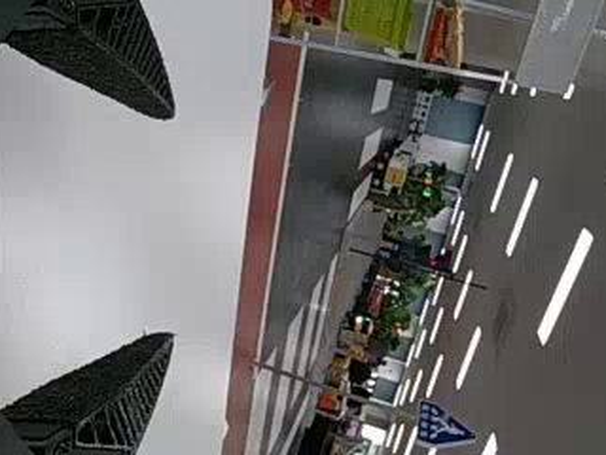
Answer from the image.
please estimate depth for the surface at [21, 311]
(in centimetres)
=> 27.7 cm
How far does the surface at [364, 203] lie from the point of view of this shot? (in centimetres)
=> 807.6 cm
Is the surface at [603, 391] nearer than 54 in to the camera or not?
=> no
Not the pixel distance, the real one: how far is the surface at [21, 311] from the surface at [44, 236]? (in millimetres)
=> 51 mm
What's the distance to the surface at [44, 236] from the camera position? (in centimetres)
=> 27.6 cm
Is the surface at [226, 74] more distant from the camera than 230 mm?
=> yes
